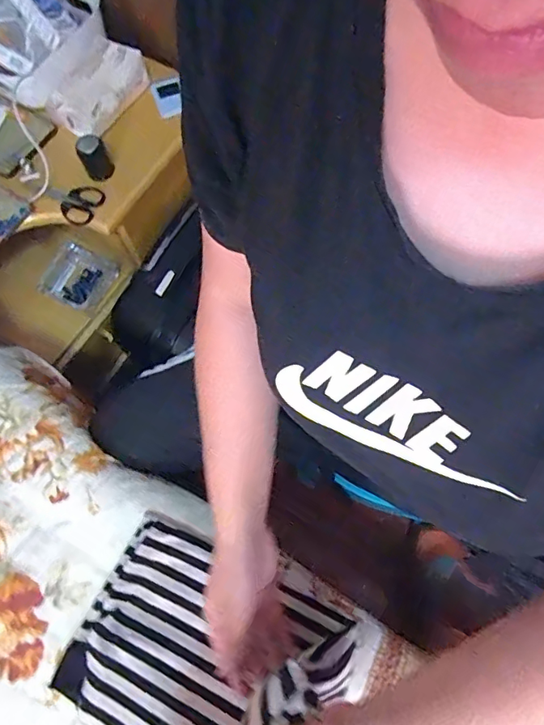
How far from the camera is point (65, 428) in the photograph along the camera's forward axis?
57.3cm

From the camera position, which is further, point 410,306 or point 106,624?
point 106,624

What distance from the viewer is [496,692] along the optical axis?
0.27m

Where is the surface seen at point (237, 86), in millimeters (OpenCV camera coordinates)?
(-17, -133, 238)

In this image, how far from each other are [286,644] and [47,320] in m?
0.68

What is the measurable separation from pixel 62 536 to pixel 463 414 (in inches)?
17.86

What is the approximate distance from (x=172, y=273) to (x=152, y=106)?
0.912 feet

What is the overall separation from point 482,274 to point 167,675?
454 mm

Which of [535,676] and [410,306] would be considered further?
[535,676]

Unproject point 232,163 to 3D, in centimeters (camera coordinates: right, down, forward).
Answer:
(-2.1, -10.7, 26.4)

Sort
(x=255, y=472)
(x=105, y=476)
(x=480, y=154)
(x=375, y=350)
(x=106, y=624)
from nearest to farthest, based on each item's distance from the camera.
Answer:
(x=480, y=154)
(x=375, y=350)
(x=255, y=472)
(x=106, y=624)
(x=105, y=476)

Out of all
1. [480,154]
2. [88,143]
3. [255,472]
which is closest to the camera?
[480,154]

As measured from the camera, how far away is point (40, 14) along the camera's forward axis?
2.465 feet

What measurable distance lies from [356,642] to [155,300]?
519 millimetres

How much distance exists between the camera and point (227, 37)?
0.759 feet

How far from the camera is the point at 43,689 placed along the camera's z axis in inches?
18.83

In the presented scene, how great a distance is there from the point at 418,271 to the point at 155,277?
23.27 inches

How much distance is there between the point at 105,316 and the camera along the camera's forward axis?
84.7 cm

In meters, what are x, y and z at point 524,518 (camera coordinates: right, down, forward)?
(0.128, 0.079, 0.250)

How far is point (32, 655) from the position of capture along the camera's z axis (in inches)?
19.13

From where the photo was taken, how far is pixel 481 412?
0.24m

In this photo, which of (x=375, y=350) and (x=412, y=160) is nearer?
(x=412, y=160)

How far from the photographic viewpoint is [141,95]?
774 millimetres
